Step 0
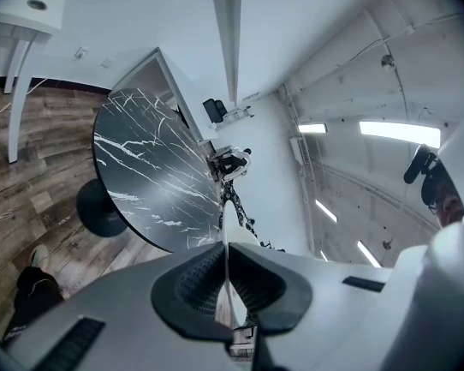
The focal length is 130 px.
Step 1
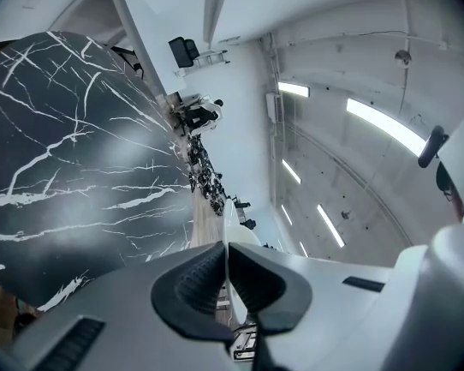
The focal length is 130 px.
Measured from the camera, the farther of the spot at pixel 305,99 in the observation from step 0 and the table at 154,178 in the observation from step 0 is the spot at pixel 305,99 in the observation from step 0.
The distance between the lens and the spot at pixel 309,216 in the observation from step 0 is 5.1 metres.
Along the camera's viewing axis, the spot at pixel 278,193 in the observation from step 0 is 5.1 metres out.
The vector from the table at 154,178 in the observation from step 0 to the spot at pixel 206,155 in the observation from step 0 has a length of 3.3 metres.
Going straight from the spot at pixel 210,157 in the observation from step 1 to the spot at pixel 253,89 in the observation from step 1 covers 2.9 metres.
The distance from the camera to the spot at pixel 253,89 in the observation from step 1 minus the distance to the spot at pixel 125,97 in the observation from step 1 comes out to 3.4 metres.
